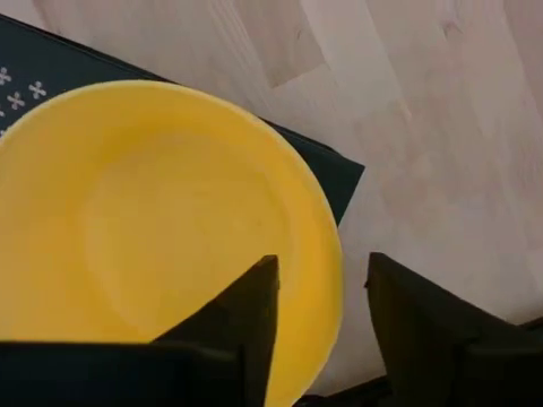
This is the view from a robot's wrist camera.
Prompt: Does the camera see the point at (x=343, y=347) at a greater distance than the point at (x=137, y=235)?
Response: Yes.

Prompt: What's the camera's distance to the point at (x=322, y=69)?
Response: 294 mm.

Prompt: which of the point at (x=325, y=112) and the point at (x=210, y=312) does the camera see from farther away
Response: The point at (x=325, y=112).

